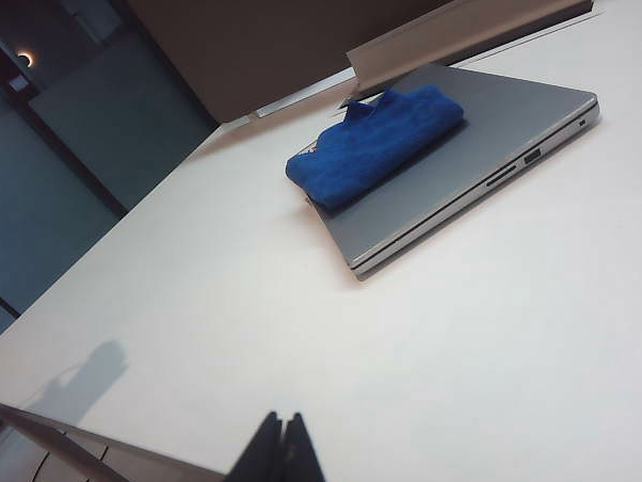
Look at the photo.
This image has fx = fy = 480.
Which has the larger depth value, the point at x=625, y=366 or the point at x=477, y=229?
point at x=477, y=229
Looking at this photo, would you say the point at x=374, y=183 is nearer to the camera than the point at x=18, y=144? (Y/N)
Y
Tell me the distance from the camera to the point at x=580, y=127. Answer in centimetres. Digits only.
36.5
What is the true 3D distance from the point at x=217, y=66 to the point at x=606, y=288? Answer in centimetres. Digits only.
91.5
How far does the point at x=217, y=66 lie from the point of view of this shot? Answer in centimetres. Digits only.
100.1
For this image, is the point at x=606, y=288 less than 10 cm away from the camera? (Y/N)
N
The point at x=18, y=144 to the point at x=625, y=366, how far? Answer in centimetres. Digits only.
324.1
